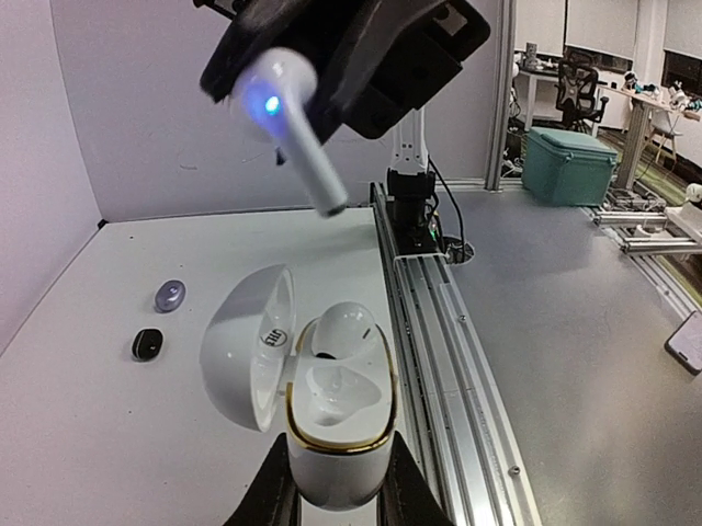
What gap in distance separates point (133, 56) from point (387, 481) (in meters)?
0.919

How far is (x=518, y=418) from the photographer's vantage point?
15.13 inches

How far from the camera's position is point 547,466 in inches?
12.78

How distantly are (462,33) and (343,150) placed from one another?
2.448 ft

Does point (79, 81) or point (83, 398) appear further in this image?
point (79, 81)

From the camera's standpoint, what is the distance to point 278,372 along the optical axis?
81 mm

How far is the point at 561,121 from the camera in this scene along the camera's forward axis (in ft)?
12.222

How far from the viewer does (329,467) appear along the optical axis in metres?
0.061

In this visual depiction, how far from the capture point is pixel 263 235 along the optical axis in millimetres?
772

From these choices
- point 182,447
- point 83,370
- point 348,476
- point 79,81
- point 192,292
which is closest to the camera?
point 348,476

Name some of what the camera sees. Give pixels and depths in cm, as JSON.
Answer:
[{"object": "aluminium rail", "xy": [428, 329], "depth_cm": 52.0}, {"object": "white charging case", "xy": [335, 437], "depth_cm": 6.1}, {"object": "silvery-grey bud", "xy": [169, 292], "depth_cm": 58.8}, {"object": "black bud", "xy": [147, 343], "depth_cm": 49.8}]

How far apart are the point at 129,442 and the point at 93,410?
8.7 centimetres

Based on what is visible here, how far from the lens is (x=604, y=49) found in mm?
3656

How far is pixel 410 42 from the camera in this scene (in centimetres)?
12.2

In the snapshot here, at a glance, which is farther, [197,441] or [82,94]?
[82,94]

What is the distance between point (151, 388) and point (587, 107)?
15.844 feet

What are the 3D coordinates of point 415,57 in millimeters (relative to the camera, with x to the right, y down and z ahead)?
(29, -77, 127)

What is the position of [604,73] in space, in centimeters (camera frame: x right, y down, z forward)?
(307.4, -212.8, 321.7)
